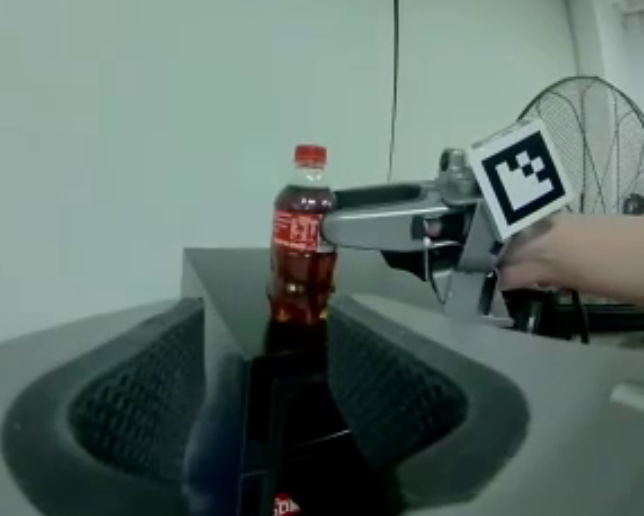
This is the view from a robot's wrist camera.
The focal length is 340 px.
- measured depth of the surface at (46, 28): 52.0 cm
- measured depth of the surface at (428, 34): 111.8 cm
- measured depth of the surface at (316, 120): 95.8 cm
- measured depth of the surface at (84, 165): 67.7 cm
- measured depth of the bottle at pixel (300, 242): 28.8 cm
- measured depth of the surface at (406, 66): 109.1 cm
